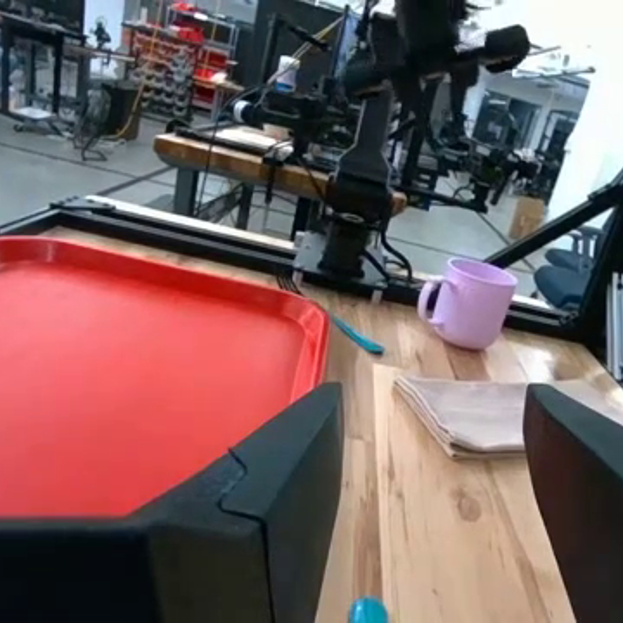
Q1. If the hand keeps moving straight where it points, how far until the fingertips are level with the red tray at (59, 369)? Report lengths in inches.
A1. 11 in.

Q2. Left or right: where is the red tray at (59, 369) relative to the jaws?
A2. Left.

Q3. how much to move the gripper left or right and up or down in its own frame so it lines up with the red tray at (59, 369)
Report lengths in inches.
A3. 10 in to the left / 5 in down.

